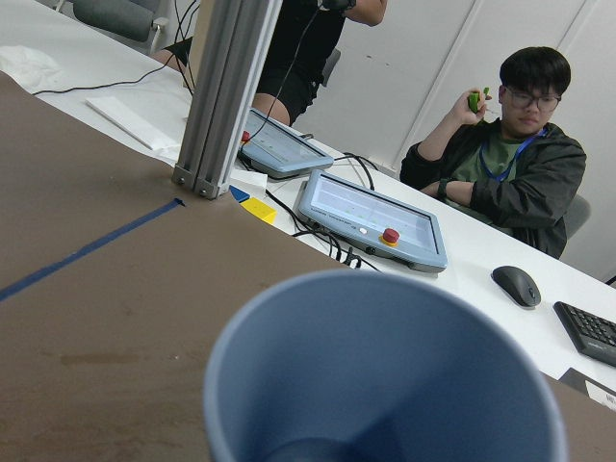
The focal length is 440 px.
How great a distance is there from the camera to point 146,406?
1.028 ft

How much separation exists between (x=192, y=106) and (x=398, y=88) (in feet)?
6.477

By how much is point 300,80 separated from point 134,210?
1.084 metres

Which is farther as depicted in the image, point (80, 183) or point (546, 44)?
point (546, 44)

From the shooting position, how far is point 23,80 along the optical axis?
2.895 ft

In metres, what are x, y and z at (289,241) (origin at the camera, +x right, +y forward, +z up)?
(-0.025, 0.560, -0.015)

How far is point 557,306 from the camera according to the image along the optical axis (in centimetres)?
89.5

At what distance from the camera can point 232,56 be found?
0.483 m

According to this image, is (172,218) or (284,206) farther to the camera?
(284,206)

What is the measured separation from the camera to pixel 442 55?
7.164 ft

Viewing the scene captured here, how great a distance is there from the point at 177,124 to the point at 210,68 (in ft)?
1.766

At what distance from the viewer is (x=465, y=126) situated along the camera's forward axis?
1.435m

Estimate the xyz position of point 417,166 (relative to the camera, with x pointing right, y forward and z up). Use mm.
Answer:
(351, 1447, 206)

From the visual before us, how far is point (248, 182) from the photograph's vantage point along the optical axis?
0.852m

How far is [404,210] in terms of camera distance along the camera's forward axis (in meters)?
0.968

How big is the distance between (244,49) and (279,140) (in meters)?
0.568

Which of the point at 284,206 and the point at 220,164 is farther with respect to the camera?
the point at 284,206

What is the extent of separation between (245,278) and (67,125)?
354mm

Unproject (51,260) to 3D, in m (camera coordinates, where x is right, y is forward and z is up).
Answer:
(-0.229, 0.395, -0.027)

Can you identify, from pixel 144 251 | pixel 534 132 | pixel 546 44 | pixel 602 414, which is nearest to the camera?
pixel 144 251

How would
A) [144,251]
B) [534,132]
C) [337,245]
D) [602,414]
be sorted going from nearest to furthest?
[144,251] → [602,414] → [337,245] → [534,132]

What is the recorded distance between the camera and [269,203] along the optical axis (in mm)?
841

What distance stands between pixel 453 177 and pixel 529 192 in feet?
0.843
